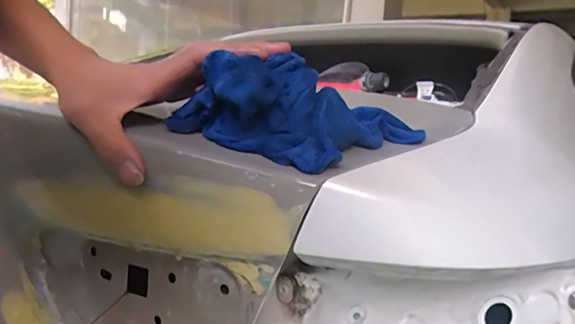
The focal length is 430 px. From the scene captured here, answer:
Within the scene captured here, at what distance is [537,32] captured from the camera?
1076mm

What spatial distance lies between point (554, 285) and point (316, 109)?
33.3cm

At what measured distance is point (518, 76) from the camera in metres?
0.920

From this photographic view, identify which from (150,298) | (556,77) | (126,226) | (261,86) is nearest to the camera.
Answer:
(261,86)

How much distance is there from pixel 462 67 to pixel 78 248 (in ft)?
3.333

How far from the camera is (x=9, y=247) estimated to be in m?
0.404

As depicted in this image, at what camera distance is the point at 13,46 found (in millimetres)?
379

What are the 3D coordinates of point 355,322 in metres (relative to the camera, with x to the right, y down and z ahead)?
(0.061, 0.144, 0.389)

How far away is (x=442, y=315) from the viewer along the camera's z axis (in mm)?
420

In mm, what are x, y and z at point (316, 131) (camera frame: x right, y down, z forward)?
(20, -21, 304)

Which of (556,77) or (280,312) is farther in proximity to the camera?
(556,77)

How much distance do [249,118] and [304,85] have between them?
51 millimetres

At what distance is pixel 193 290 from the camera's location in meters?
0.355

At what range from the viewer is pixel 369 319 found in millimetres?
394

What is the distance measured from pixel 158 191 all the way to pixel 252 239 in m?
0.078

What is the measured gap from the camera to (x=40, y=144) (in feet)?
1.159

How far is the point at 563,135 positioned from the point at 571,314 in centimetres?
55.5

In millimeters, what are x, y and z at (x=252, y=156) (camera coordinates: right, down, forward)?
(-25, -4, 307)

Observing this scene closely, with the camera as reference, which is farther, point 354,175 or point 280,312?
point 280,312

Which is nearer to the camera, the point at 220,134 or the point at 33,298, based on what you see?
the point at 220,134

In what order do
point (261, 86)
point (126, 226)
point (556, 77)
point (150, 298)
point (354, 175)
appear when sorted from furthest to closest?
point (556, 77) > point (150, 298) > point (126, 226) > point (354, 175) > point (261, 86)

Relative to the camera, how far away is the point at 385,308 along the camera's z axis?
1.308 feet

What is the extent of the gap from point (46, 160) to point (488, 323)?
435mm
